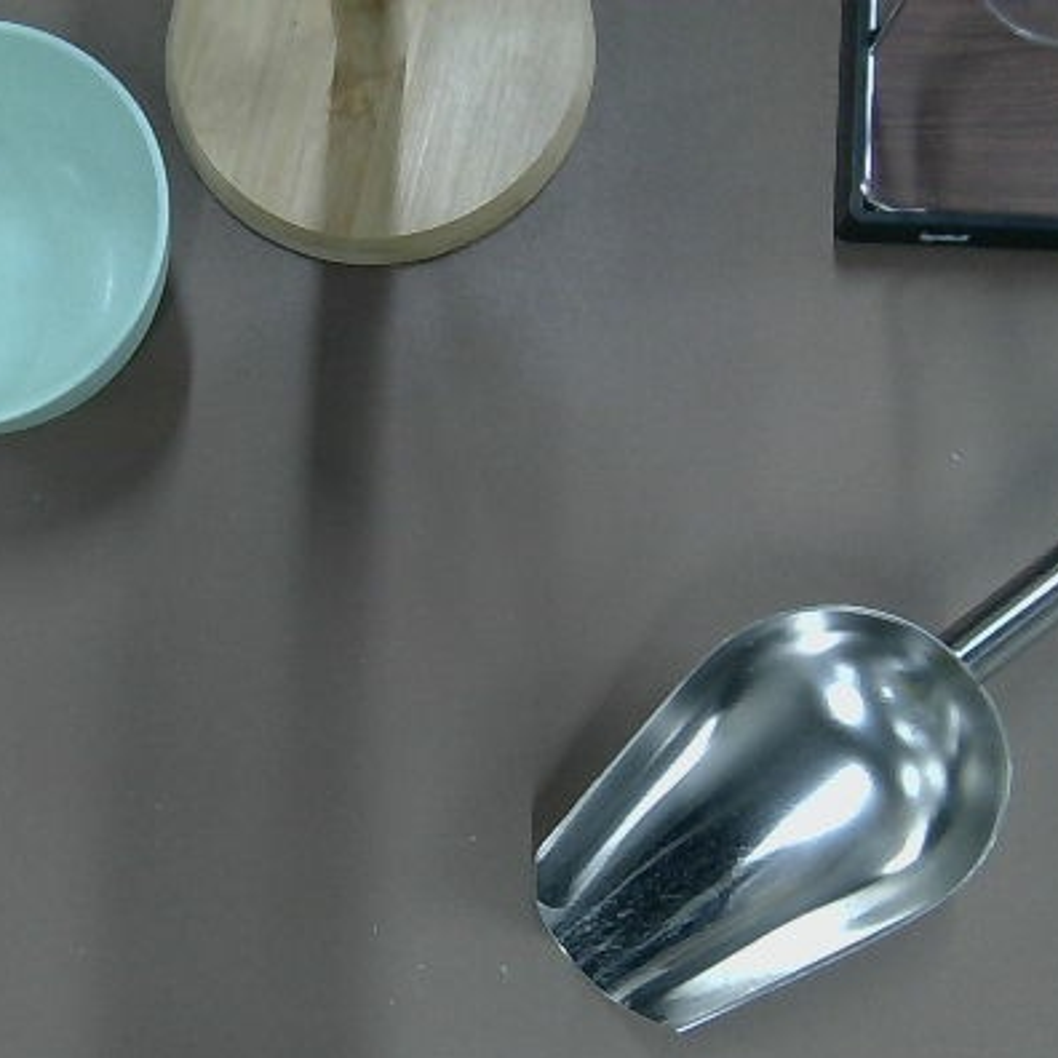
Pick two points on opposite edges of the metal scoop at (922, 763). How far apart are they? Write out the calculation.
Real size: about 8.4 cm
Opposite edges: (845, 608), (975, 868)
Size in the image = sqrt((975 - 845)^2 + (868 - 608)^2) = 291 px
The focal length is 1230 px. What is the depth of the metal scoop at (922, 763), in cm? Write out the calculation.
Depth = focal length * real size / size in the image = 1230 * 8.4 / 291 = 35.5 cm
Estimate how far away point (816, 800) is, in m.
0.381
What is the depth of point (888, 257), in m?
0.420
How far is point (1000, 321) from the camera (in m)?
0.415
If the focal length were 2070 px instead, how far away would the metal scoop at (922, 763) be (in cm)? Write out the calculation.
Depth = focal length * real size / size in the image = 2070 * 8.4 / 291 = 59.8 cm
